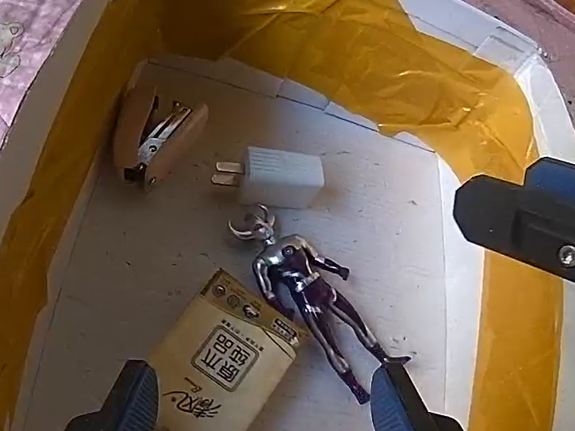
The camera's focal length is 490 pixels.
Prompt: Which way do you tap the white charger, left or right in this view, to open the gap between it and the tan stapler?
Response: Right.

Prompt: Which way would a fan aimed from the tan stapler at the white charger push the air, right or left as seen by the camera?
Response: Right.

